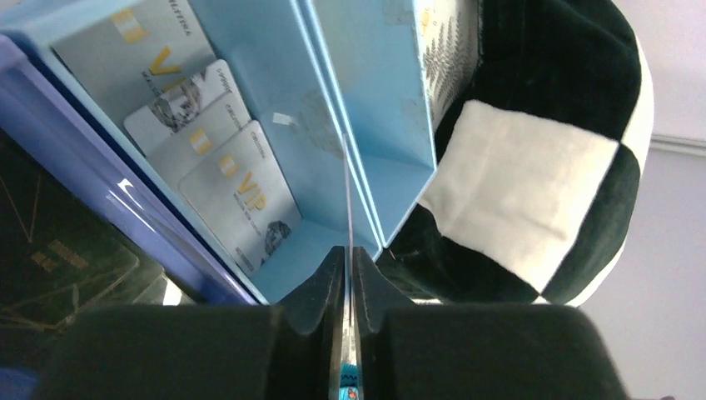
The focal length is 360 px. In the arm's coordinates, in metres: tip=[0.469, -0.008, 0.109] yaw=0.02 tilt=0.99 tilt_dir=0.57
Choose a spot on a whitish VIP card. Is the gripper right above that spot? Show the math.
Whitish VIP card: at (234, 189)
Where the gripper would land: (232, 200)
Gap right in the picture ≈ 0.002 m
Gap up in the picture ≈ 0.006 m
Picture right, in the arm's axes = (cos(yaw), sin(yaw)) = (cos(0.02), sin(0.02)) = (1.000, 0.020)
Picture up, in the arm's axes = (-sin(yaw), cos(yaw)) = (-0.020, 1.000)
Move = gap right × picture right + gap up × picture up = 0.002 × (1.000, 0.020) + 0.006 × (-0.020, 1.000) = (0.002, 0.006) m
Goal = tip + move = (0.469, -0.008) + (0.002, 0.006) = (0.471, -0.002) m
Length of the move = √(0.002² + 0.006²) = 0.006 m
Lined up (within 0.02 m)? 0.006 < 0.02, so yes
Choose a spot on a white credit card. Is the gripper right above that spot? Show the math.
White credit card: at (131, 56)
Where the gripper would land: (232, 200)
Gap right in the picture ≈ -0.034 m
Gap up in the picture ≈ 0.074 m
Picture right, in the arm's axes = (cos(yaw), sin(yaw)) = (cos(0.02), sin(0.02)) = (1.000, 0.020)
Picture up, in the arm's axes = (-sin(yaw), cos(yaw)) = (-0.020, 1.000)
Move = gap right × picture right + gap up × picture up = -0.034 × (1.000, 0.020) + 0.074 × (-0.020, 1.000) = (-0.035, 0.073) m
Goal = tip + move = (0.469, -0.008) + (-0.035, 0.073) = (0.434, 0.065) m
Length of the move = √((-0.035)² + 0.073²) = 0.081 m
Lined up (within 0.02 m)? 0.081 ≥ 0.02, so no
